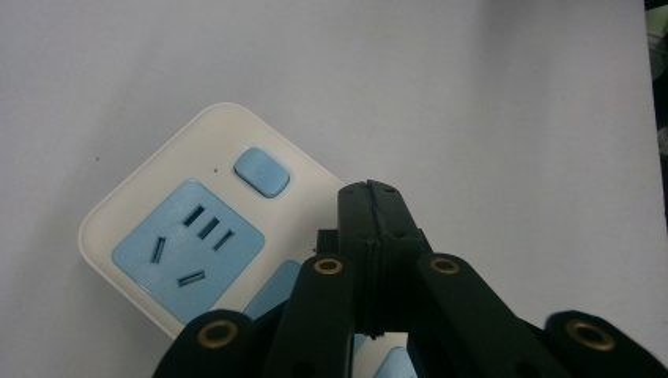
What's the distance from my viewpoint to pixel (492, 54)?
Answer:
18.3 cm
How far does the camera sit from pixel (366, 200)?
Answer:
9.4 cm
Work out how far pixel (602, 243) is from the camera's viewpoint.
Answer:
15.6 cm
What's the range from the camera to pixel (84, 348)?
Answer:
12.0 cm
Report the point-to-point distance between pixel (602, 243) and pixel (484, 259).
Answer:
6.0 cm
